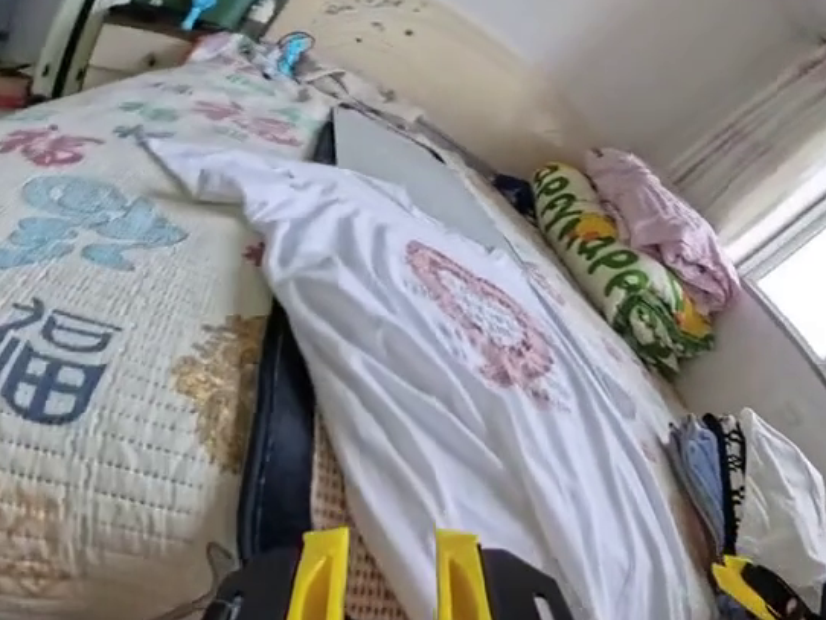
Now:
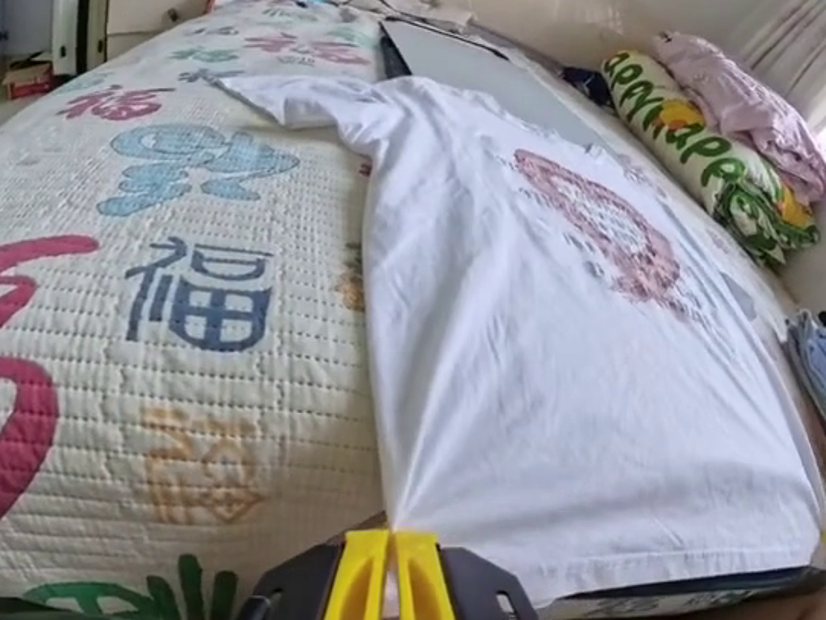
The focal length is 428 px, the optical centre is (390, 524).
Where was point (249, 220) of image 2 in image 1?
[114, 290]
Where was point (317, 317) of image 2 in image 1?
[144, 399]
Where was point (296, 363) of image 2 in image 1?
[109, 443]
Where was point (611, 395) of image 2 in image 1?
[448, 496]
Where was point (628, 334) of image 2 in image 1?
[481, 435]
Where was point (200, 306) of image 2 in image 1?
[34, 375]
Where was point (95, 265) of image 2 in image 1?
out of view
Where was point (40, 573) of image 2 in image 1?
out of view
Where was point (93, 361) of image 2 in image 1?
out of view
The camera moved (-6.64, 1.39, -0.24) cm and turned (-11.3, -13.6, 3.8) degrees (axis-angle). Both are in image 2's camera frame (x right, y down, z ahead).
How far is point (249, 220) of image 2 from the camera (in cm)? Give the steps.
Same point in image 1: (114, 290)
Lens distortion: too large to triangulate
Estimated depth ≈ 31.2 cm
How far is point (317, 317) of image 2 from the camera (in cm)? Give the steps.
Same point in image 1: (144, 399)
Lens distortion: too large to triangulate
Estimated depth ≈ 28.5 cm
